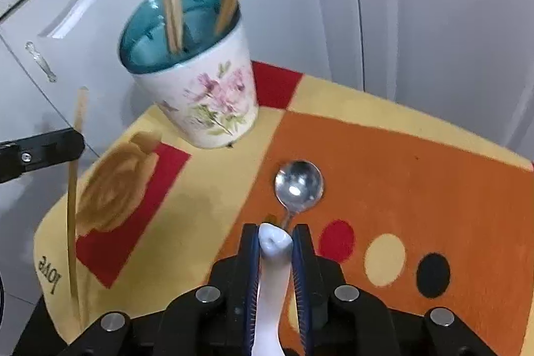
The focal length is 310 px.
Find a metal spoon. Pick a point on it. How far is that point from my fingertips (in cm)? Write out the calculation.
Where the fingertips would meet: pixel (271, 241), depth ≈ 12.9 cm
Metal spoon: pixel (297, 187), depth ≈ 24.4 cm
Forward = object depth − fingertip depth = 24.4 − 12.9 = 11.5 cm
Right of the fingertips ≈ 2.2 cm
Down from the fingertips ≈ -1.1 cm
Total distance = √(forward² + right² + down²) = √(11.5² + 2.2² + (-1.1)²) = 11.8 cm
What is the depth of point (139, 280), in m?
0.24
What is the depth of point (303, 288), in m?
0.08
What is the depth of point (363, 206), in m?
0.24
